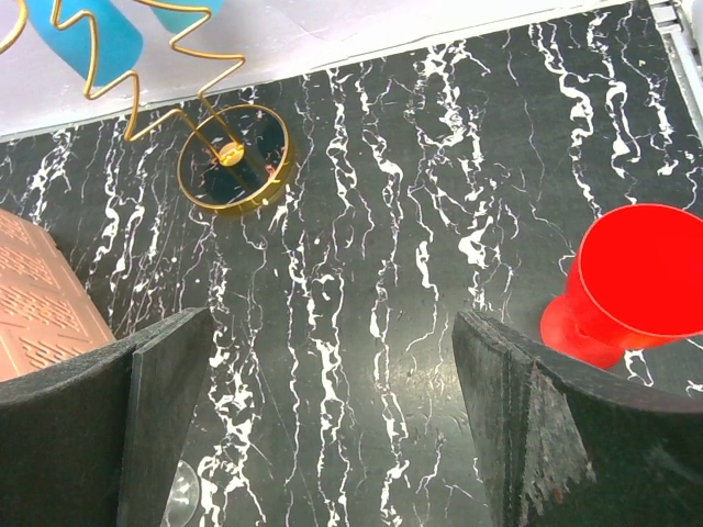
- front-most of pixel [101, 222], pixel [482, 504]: pixel [482, 504]
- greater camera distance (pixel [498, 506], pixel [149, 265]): pixel [149, 265]
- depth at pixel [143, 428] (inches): 4.0
